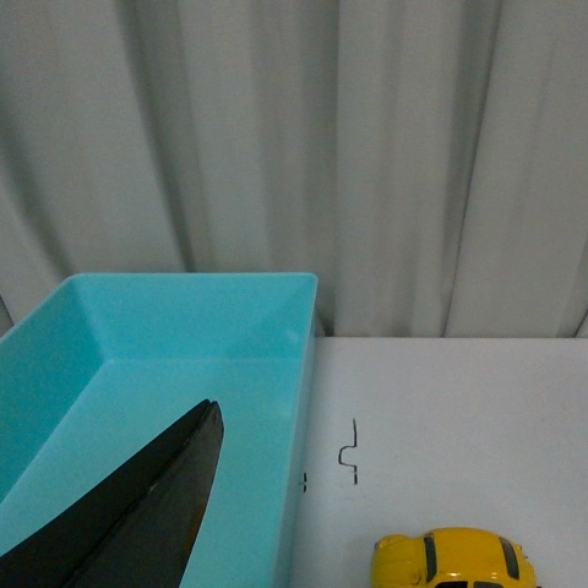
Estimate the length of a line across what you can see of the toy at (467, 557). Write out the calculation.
Physical size ≈ 9.8 cm
Opposite edges: (373, 557), (526, 557)
Size in the image = 526 - 373 = 153 px
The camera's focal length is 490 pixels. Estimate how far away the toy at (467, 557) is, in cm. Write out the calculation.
Depth = focal length × physical size / size in the image = 490 × 9.8 / 153 = 31.4 cm
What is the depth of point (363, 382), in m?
0.491
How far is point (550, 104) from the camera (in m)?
0.408
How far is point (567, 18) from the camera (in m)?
0.374
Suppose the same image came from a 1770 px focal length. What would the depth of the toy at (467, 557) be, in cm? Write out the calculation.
Depth = focal length × physical size / size in the image = 1770 × 9.8 / 153 = 113.4 cm
